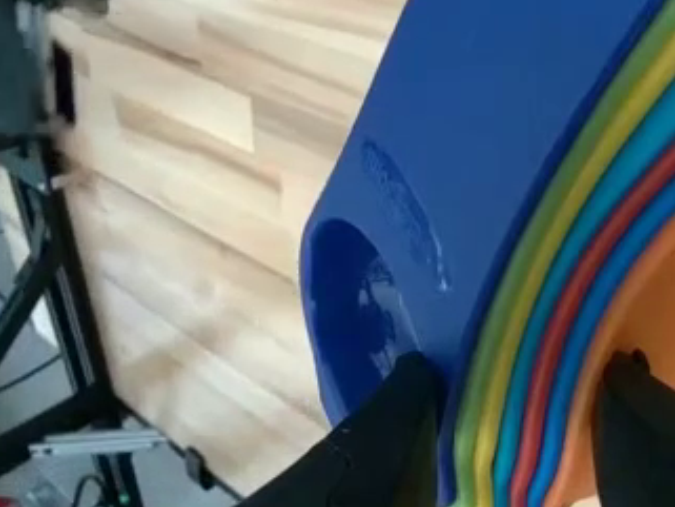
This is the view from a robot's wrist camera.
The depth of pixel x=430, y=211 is 9.8cm.
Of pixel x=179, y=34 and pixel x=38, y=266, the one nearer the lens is pixel x=179, y=34.
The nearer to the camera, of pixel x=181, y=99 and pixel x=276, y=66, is pixel x=276, y=66.
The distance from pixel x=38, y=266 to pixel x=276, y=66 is 44.2cm.
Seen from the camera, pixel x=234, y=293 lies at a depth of 59.8cm.
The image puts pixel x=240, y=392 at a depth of 66.6cm.
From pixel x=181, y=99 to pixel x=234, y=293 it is 16.2cm.
